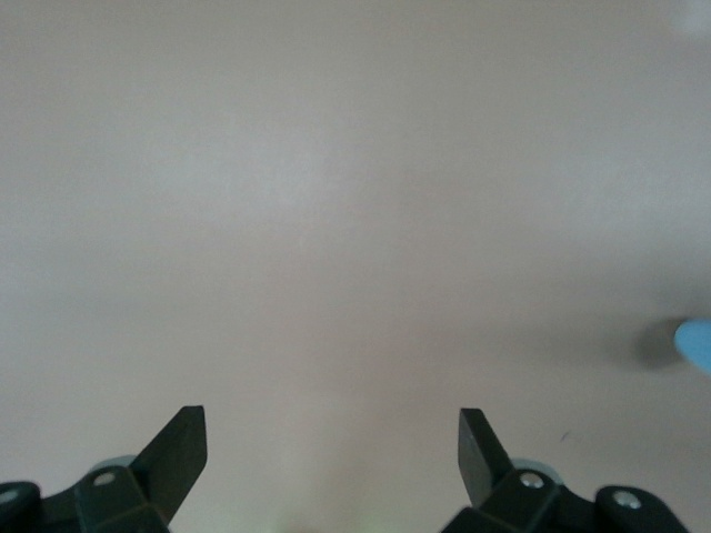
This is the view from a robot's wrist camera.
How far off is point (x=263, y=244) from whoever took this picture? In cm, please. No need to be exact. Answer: 65 cm
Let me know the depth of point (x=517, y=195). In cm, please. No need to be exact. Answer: 60 cm
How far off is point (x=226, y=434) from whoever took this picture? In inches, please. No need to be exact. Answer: 27 in
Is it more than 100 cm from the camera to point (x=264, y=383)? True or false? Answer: False
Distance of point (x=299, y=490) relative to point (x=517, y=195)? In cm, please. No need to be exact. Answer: 57 cm
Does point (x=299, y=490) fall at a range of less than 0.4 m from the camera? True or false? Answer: False
